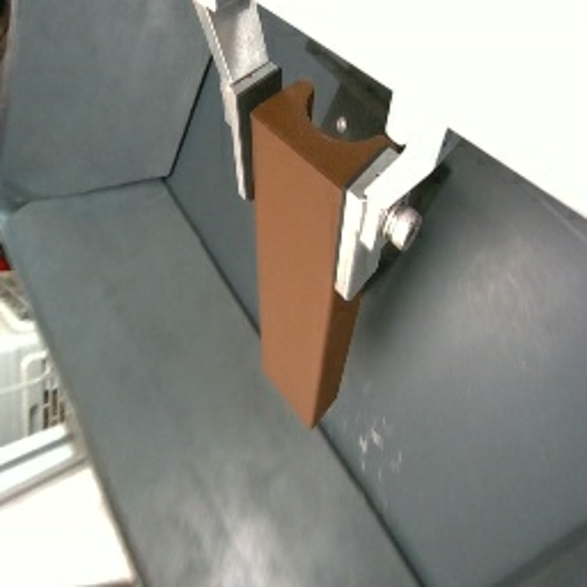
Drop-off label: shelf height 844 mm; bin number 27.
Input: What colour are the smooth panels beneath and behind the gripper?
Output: The panels are grey.
Input: I need the actual distance from the grip at x=310, y=157 to the spot at x=191, y=381, not the on-screen one.
Output: Roughly 32.3 cm
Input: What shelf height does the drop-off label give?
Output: The label gives a shelf height of 844 mm.
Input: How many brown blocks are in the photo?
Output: There is one brown block.
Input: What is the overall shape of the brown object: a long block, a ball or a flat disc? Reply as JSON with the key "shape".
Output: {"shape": "long block"}
Input: What's the depth of the grip at x=310, y=157 in this frame?
Output: Roughly 12.1 cm
Input: Distance of the spot at x=129, y=129 from the lens?
Output: Roughly 46.5 cm
